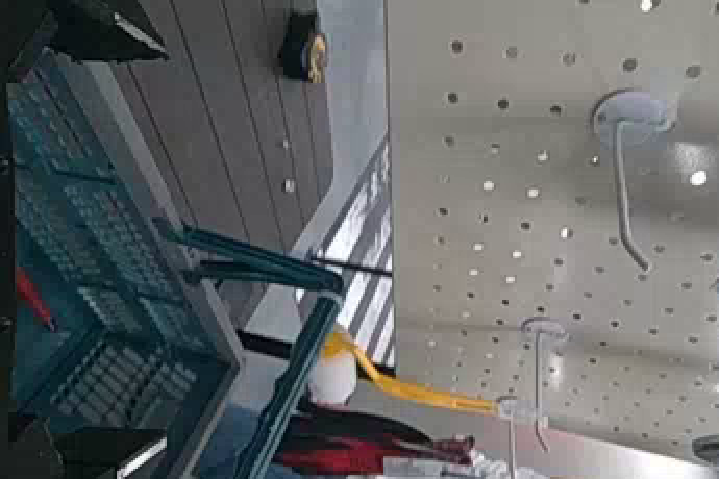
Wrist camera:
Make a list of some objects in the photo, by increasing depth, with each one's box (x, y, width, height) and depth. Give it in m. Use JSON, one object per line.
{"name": "white metal hook", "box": [592, 90, 81, 183], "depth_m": 0.238}
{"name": "yellow plastic tool", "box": [321, 325, 177, 92], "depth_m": 0.337}
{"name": "red plastic object", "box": [15, 267, 41, 64], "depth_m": 0.350}
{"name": "white metal hook", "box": [521, 317, 48, 135], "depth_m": 0.385}
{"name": "red and black item", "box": [273, 402, 200, 73], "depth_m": 0.443}
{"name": "black and yellow object", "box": [279, 12, 50, 71], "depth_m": 0.663}

